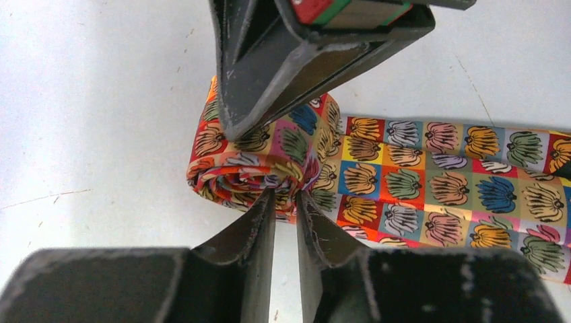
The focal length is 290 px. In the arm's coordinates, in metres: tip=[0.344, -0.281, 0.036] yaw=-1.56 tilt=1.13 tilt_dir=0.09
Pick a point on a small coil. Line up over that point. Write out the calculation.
Small coil: at (242, 165)
Spot straight below the gripper: (285, 198)
Error right in the picture ≈ -0.012 m
Error up in the picture ≈ 0.009 m
Picture right, in the arm's axes = (cos(yaw), sin(yaw)) = (cos(-1.56), sin(-1.56)) = (0.011, -1.000)
Picture up, in the arm's axes = (-sin(yaw), cos(yaw)) = (1.000, 0.011)
Move = error right * picture right + error up * picture up = -0.012 * (0.011, -1.000) + 0.009 * (1.000, 0.011) = (0.009, 0.012) m
Target = tip + move = (0.344, -0.281) + (0.009, 0.012) = (0.353, -0.269) m
Length of the move = sqrt(0.009^2 + 0.012^2) = 0.015 m
Lined up before the move (within 0.02 m)? 0.015 < 0.02, so yes
